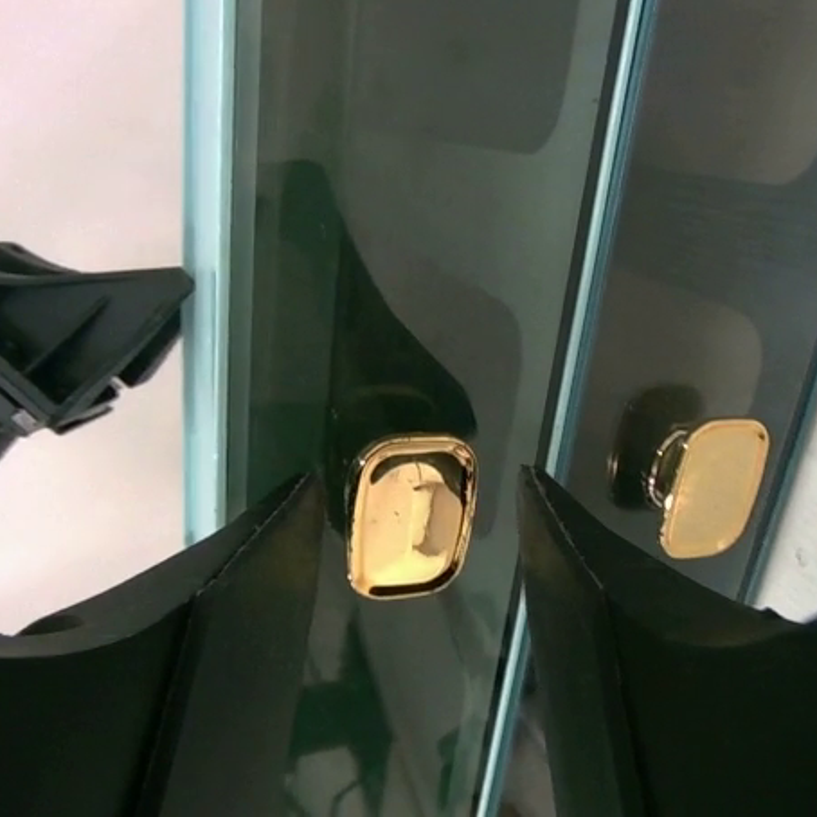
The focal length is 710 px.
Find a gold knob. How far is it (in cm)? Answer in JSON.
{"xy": [412, 515], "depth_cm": 14.7}
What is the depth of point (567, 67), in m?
0.141
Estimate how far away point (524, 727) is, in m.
0.209
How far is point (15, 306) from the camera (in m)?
0.300
